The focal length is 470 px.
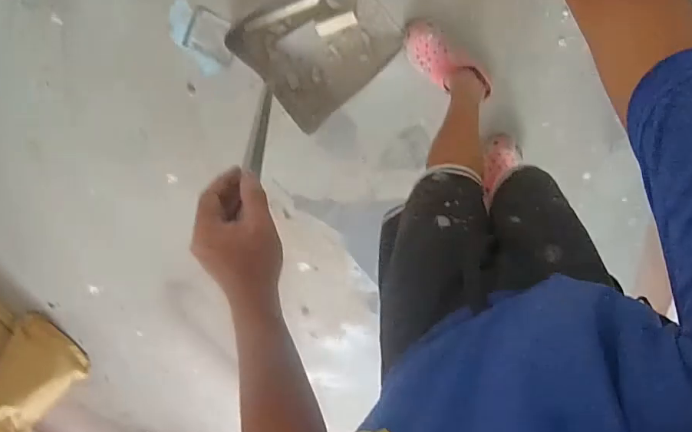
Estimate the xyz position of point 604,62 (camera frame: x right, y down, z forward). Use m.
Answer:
(0.151, -0.085, 0.234)

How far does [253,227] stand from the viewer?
1.276ft

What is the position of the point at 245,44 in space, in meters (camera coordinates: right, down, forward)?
(-0.249, -0.424, 1.103)

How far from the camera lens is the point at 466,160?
36.99 inches

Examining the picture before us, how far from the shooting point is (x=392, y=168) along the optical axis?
1292mm

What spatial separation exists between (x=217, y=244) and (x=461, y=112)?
0.764m

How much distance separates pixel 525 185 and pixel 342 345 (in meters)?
1.238

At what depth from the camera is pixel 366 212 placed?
1.419 meters

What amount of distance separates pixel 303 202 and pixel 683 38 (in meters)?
1.235

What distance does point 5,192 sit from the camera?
1513mm

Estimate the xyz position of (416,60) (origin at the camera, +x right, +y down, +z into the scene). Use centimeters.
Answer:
(17.1, -36.7, 107.2)

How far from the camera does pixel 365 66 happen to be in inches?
43.42

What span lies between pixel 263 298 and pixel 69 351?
7.897ft

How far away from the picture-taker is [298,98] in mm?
1162

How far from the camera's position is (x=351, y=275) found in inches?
64.02

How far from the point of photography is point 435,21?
1022 millimetres
